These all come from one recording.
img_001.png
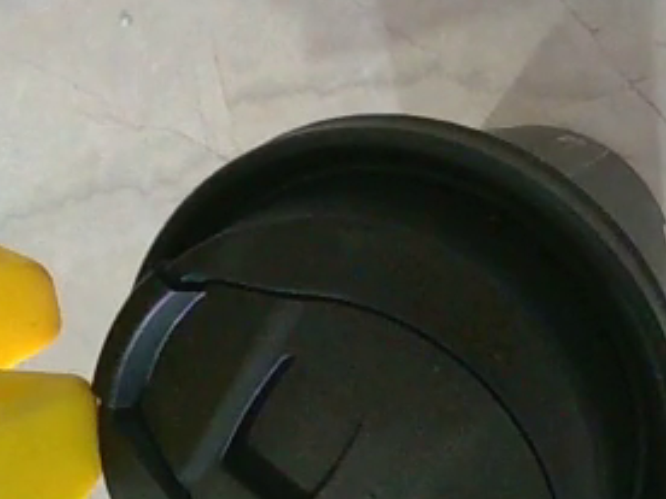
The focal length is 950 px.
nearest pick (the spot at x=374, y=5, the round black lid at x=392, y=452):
round black lid at x=392, y=452
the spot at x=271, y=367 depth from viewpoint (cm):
13
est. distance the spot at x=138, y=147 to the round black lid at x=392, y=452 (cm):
19
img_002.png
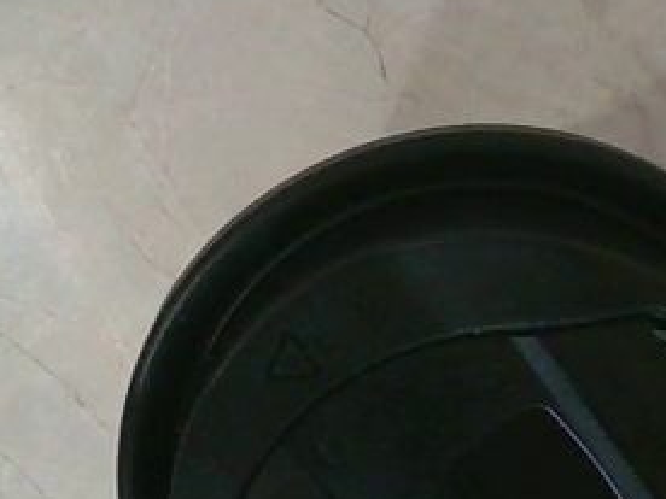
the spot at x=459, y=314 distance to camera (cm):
10
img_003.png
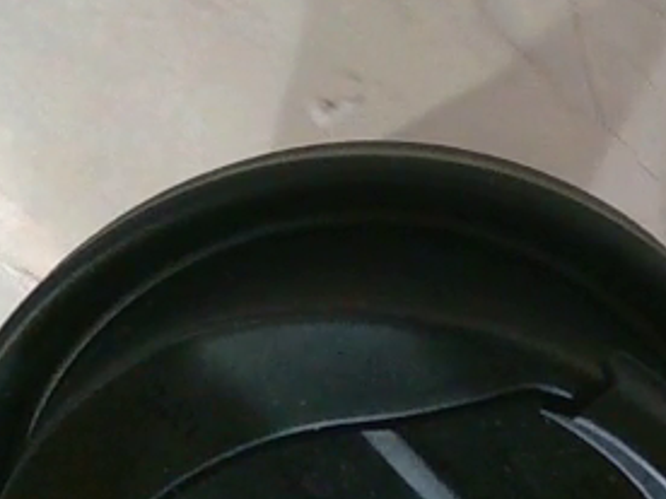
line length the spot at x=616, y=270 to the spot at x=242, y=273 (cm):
4
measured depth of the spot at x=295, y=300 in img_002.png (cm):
10
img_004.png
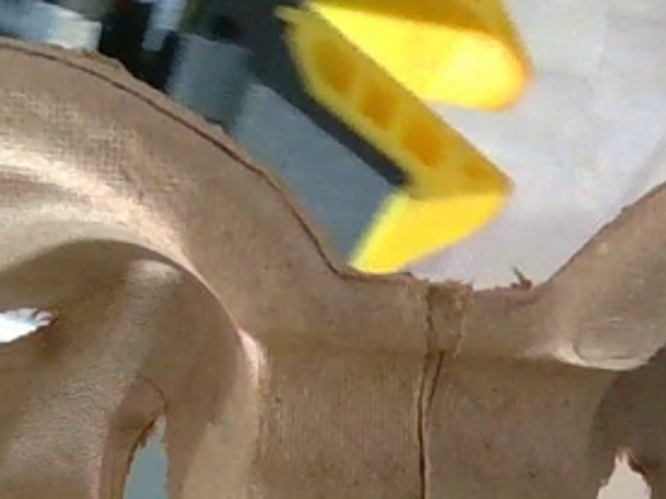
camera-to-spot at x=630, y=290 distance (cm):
8
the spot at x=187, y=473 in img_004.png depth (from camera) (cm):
10
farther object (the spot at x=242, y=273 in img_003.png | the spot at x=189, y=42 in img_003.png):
spot at x=189, y=42 in img_003.png
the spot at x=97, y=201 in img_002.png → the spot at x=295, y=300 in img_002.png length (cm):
13
